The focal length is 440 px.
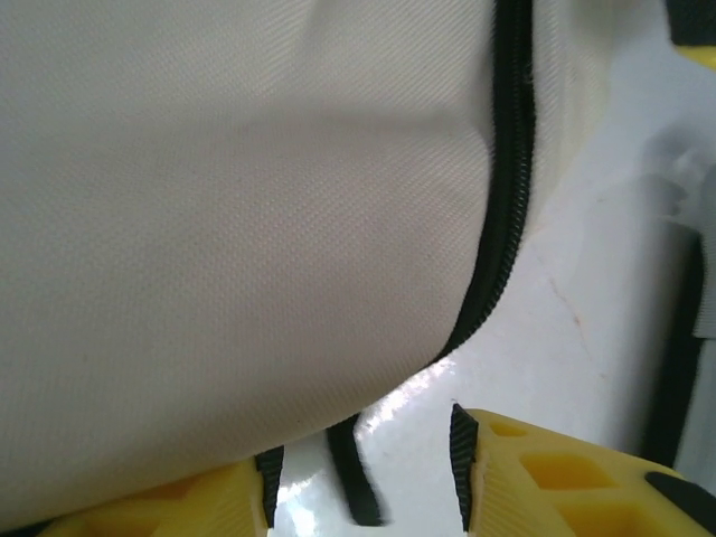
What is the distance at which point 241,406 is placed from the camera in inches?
2.76

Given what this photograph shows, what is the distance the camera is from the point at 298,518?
11.0 cm

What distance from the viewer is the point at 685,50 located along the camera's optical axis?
0.099 meters

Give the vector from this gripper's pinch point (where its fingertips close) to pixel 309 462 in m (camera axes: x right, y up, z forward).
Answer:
(-0.014, -0.014, 0.017)

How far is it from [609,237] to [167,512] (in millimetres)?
152

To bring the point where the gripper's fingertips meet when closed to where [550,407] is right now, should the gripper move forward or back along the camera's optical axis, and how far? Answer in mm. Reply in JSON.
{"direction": "forward", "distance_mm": 48}

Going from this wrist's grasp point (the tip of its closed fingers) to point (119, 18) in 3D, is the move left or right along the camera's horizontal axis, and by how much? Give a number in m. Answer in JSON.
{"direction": "left", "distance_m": 0.050}

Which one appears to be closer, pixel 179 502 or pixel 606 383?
pixel 179 502

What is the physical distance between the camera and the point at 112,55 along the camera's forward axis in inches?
3.39

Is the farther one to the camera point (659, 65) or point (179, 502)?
point (659, 65)

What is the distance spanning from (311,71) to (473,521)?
0.323 ft

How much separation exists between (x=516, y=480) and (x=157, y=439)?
53 mm

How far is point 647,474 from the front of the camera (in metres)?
0.063

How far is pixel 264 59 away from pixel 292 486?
0.333 feet

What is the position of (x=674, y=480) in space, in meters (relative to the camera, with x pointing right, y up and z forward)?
(0.045, -0.030, 0.061)

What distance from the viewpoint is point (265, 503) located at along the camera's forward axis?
0.081m

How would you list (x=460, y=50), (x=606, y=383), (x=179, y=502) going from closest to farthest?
(x=179, y=502)
(x=460, y=50)
(x=606, y=383)

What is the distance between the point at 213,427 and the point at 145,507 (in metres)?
0.013

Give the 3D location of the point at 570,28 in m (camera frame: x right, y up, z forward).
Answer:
(0.064, 0.073, 0.133)

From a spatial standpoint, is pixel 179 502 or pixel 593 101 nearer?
pixel 179 502

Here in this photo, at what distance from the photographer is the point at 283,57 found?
9.8cm

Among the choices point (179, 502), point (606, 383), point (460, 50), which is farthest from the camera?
point (606, 383)

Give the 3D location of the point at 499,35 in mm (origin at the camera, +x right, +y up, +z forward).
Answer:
(39, 64, 120)

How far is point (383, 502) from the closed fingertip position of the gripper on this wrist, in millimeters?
39

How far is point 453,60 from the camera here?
0.114 m

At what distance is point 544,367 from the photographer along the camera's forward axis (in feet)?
0.462
